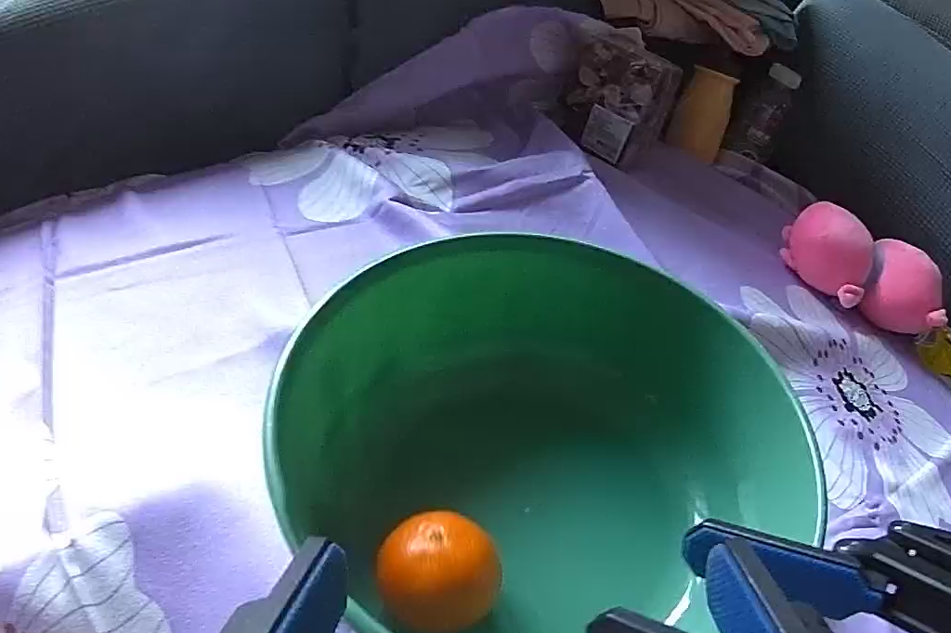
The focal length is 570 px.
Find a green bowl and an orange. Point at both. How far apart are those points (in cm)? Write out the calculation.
Green bowl: at (544, 388), depth ≈ 28.7 cm
Orange: at (436, 563), depth ≈ 18.5 cm
Offset across the image ≈ 7.2 cm
Depth offset = 28.7 − 18.5 = 10.2 cm
Straight-line distance = √(offset across the image² + depth offset²) = √(7.2² + 10.2²) = 12.5 cm
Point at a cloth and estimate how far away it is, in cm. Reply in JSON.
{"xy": [59, 501], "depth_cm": 16.6}
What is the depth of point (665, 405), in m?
0.28
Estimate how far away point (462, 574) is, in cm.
18.6
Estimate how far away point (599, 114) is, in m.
0.50
